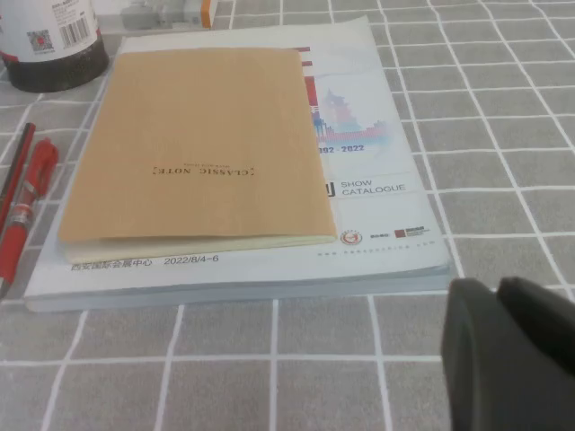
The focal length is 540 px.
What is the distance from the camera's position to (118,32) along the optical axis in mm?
501

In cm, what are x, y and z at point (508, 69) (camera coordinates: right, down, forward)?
(18.0, -12.0, 43.2)

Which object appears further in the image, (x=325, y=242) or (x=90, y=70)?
(x=90, y=70)

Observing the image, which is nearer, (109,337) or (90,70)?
(109,337)

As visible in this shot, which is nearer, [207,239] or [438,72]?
[207,239]

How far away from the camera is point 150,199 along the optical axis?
294 mm

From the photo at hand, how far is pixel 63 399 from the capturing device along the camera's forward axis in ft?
0.792

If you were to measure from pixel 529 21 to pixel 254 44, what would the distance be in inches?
9.87

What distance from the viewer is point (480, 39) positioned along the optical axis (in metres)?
0.470

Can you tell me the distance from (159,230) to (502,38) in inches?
14.08

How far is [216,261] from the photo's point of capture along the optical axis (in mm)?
279

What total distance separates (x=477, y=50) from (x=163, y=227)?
32.1cm

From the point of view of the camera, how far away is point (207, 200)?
11.64 inches

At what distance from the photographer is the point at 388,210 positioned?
0.990 feet

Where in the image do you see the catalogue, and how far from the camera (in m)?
[368,171], 0.328 m

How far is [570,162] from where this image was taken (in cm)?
34.3

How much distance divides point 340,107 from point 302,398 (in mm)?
216

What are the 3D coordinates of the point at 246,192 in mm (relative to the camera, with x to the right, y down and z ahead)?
(-19, -16, 302)
